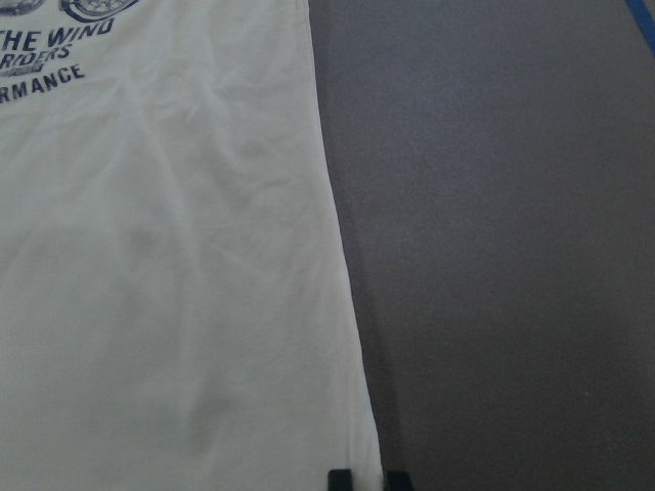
Q: Is the surface at x=431, y=356 nearer to the point the photo was taken from than the surface at x=335, y=61? Reply YES or NO.
A: YES
Q: Is the surface at x=209, y=116 nearer to the point the photo was taken from than the surface at x=256, y=319? Reply YES or NO.
A: NO
Q: Is the surface at x=620, y=437 nearer to the point the photo was taken from than the surface at x=540, y=292? Reply YES or NO.
A: YES
Q: Please determine how far apart the surface at x=335, y=61 and the surface at x=209, y=116 are. Roughly is fine. Reply in plain English.
A: Just about 3 inches.
Q: From this vantage point, how far off is the surface at x=486, y=453? Roughly is fine. Reply in plain English.
A: About 6 inches.
Q: Now find how far the surface at x=256, y=319 is from the surface at x=540, y=292. Roughly is fine. Reply in plain English.
A: ~4 inches
Q: Let me check the distance from the surface at x=486, y=453 to the surface at x=620, y=437. Roughly is fine. Reply in plain English.
A: Looks like 2 inches.
